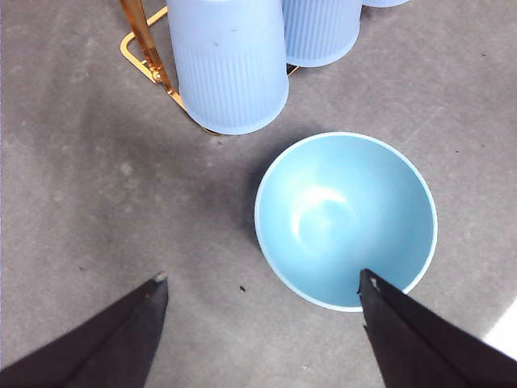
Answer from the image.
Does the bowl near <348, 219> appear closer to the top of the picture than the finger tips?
Yes.
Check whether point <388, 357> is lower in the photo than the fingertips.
Yes.
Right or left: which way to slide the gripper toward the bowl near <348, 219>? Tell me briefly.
Right.
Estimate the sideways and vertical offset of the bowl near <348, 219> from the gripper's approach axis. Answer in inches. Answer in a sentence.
The gripper should go 2.7 inches right and 2.1 inches down.
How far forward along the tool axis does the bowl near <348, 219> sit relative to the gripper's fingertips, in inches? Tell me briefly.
Still 6.7 inches.
